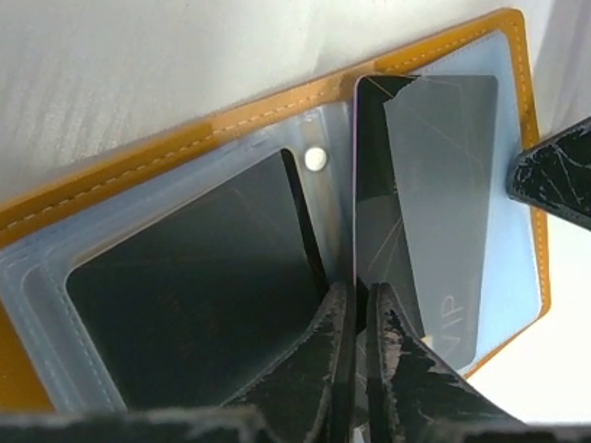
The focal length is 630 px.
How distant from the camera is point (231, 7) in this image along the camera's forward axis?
129mm

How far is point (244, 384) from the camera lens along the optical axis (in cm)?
14.0

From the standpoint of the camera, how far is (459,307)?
0.179 metres

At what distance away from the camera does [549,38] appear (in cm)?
18.7

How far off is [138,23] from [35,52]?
0.019 m

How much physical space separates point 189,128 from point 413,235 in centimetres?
6.6

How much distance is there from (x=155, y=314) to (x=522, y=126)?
4.74 inches

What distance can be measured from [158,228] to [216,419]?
0.095 meters

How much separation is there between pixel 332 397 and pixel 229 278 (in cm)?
5.8

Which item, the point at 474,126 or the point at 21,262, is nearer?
the point at 21,262

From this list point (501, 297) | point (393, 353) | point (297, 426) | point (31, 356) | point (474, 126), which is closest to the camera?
point (297, 426)

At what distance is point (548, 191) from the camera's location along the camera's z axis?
16.8 cm

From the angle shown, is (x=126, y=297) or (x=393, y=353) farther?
(x=126, y=297)

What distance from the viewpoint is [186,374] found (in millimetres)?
133

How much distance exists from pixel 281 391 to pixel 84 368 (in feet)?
0.175

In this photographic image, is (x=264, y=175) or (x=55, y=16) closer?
(x=55, y=16)

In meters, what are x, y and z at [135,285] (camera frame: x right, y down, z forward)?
(-0.030, 0.012, 0.124)

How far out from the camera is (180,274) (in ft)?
0.425

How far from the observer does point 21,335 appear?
0.383 ft

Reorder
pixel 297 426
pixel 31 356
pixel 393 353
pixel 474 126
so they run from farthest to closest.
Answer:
pixel 474 126 → pixel 31 356 → pixel 393 353 → pixel 297 426

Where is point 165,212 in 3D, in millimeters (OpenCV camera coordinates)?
(-25, -2, 128)

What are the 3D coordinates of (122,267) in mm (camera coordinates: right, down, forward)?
(-32, 9, 123)

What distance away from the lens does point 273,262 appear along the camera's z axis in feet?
0.463
